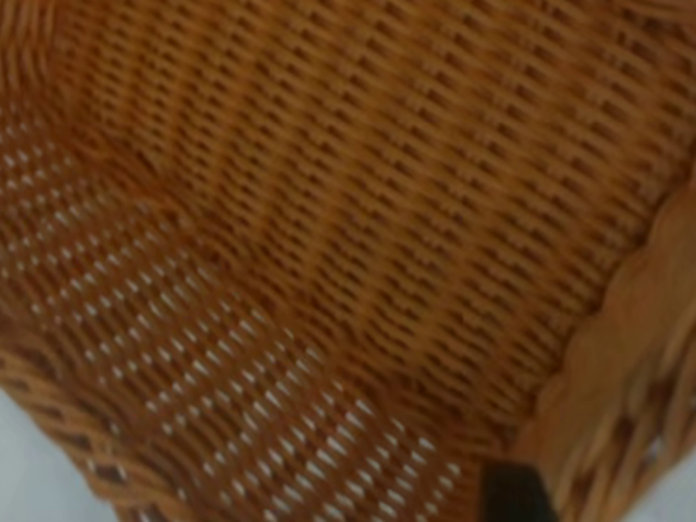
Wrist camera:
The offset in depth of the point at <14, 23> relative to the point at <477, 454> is 0.068 m.
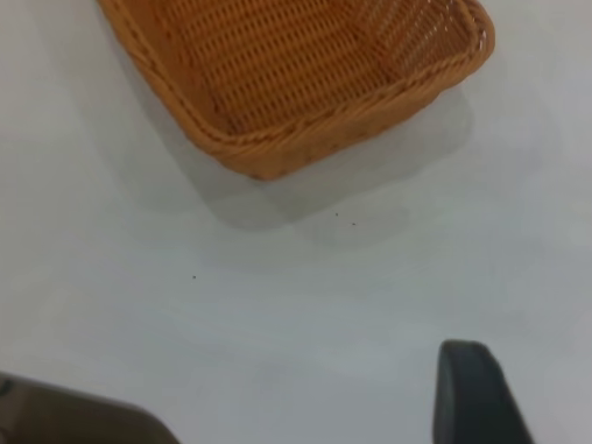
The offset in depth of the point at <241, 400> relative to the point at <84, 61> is -0.110 m.
